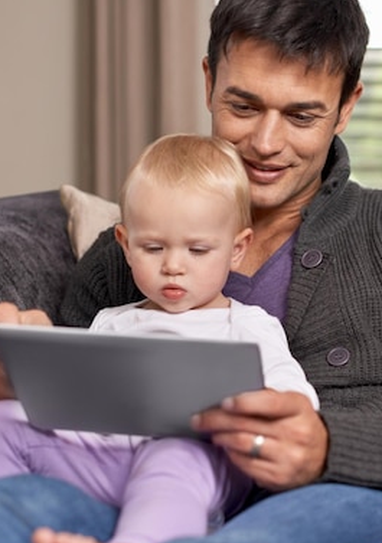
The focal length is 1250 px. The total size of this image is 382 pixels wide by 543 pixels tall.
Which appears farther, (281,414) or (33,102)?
(33,102)

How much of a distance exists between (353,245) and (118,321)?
39 cm

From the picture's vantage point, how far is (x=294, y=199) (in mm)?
1943

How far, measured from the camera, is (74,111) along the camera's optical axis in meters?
3.87

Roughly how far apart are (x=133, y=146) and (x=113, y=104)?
146 mm

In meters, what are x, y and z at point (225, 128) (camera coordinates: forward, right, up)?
(1.89, 0.05, 0.21)

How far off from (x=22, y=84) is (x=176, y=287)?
237 centimetres

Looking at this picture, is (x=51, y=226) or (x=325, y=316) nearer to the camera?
(x=325, y=316)

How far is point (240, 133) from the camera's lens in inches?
74.0

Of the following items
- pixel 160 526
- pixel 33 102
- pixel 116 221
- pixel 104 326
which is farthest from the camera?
pixel 33 102

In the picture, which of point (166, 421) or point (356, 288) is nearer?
point (166, 421)

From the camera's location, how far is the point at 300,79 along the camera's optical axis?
72.9 inches

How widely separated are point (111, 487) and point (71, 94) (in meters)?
2.50

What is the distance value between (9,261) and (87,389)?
2.13 ft

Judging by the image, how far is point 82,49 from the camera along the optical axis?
3.84m

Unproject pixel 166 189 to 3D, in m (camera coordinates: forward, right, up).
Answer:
(1.60, -0.03, 0.10)

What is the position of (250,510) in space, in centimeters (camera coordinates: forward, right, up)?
(141, 7, -27)

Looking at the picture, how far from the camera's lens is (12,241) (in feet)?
6.77

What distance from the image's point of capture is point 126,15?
376cm

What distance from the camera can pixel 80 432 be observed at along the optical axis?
1.54 m

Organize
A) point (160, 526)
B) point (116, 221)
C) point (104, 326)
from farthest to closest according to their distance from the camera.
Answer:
point (116, 221) > point (104, 326) > point (160, 526)

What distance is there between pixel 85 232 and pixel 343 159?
51 cm

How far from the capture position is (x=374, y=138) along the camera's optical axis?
3.98m
